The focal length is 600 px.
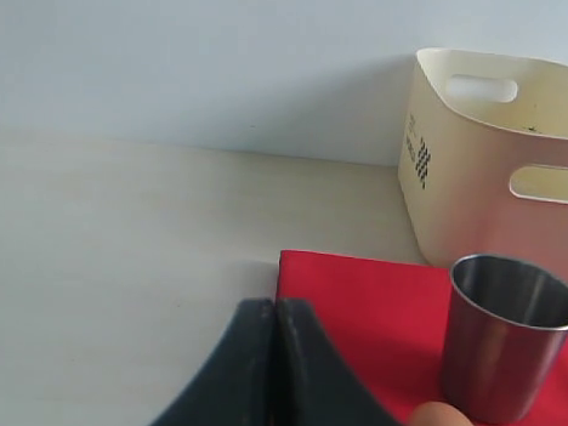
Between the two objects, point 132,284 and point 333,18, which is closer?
point 132,284

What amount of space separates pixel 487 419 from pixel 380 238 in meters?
0.22

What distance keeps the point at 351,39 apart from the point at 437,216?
231 mm

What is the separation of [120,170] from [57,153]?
7.9 centimetres

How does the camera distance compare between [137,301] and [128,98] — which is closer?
[137,301]

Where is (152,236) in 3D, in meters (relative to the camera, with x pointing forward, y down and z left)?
(0.526, 0.020, 0.116)

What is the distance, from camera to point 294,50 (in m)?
0.64

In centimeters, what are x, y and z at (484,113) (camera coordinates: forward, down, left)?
(68.4, -11.4, -22.9)

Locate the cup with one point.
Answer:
(507, 335)

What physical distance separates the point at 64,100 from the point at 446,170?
43.7cm

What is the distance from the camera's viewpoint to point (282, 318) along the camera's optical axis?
106 millimetres

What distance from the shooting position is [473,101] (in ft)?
2.23

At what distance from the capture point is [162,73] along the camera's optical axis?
658mm

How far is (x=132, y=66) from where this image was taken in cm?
65.5

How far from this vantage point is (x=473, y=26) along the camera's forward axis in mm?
628

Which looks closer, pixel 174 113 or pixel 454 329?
pixel 454 329

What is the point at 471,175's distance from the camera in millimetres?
466

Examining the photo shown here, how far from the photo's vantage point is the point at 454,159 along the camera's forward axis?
48.1 centimetres
